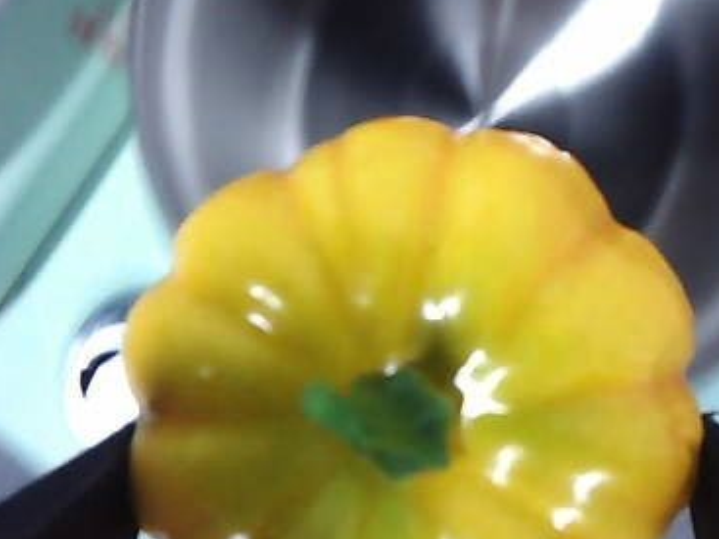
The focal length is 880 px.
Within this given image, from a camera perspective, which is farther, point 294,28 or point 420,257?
point 294,28

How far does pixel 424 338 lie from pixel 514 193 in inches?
0.77

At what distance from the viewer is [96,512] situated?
10.7 cm

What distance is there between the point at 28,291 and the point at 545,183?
224 mm

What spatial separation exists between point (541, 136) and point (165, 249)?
0.398ft

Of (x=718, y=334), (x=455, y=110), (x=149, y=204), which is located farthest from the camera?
(x=149, y=204)

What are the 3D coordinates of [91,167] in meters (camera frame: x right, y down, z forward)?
(-0.083, -0.032, 0.278)

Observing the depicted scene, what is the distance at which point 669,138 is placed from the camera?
0.24 metres

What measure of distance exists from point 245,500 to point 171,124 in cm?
12.1

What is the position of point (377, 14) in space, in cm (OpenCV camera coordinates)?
(0.5, -7.2, 24.7)

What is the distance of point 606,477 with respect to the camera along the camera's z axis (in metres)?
0.09

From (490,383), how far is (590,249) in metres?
0.02

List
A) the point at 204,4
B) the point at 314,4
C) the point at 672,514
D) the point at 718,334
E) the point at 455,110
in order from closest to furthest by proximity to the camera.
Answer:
1. the point at 672,514
2. the point at 718,334
3. the point at 204,4
4. the point at 314,4
5. the point at 455,110

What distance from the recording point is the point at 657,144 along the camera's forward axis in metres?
0.24

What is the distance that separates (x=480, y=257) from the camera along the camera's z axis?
0.322 feet

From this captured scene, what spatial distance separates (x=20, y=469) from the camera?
0.34 m

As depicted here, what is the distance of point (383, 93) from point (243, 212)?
0.16 meters

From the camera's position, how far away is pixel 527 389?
0.315 feet

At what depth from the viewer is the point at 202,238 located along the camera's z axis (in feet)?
0.34

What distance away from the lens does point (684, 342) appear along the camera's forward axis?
0.328 ft

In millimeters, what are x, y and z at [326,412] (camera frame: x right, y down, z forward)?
(-4, 15, 95)

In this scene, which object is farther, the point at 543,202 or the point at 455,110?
the point at 455,110

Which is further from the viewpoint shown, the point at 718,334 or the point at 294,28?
the point at 294,28
